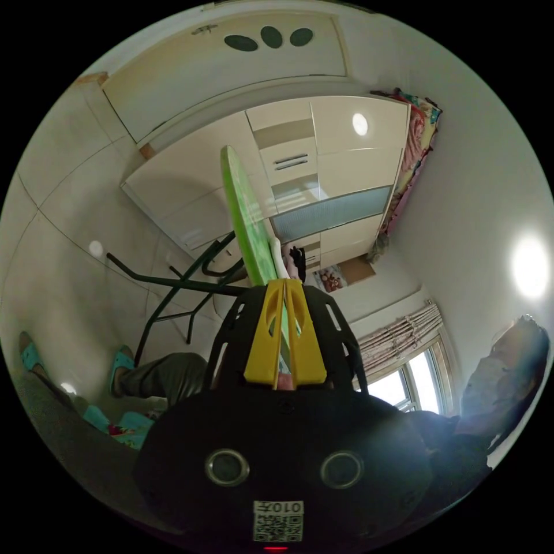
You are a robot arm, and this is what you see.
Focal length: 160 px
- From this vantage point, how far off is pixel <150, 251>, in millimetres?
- 1029 mm.
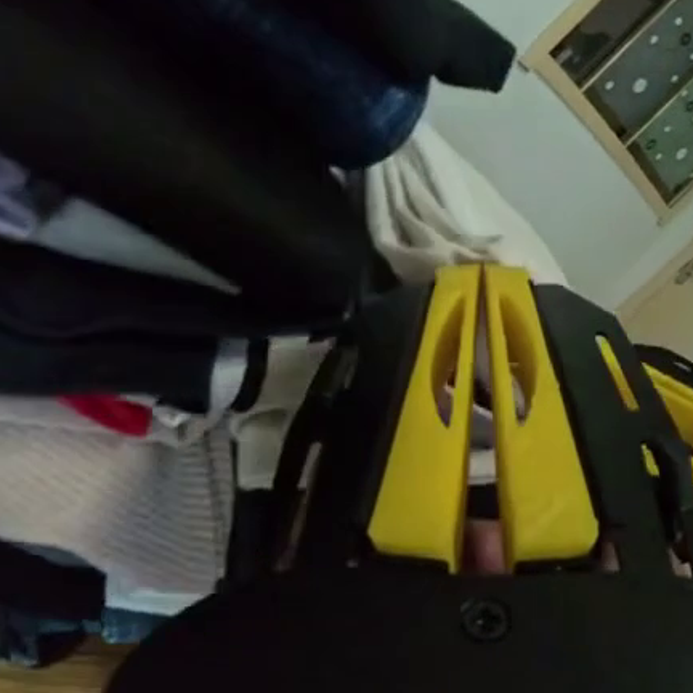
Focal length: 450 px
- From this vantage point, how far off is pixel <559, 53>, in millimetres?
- 1396 mm.
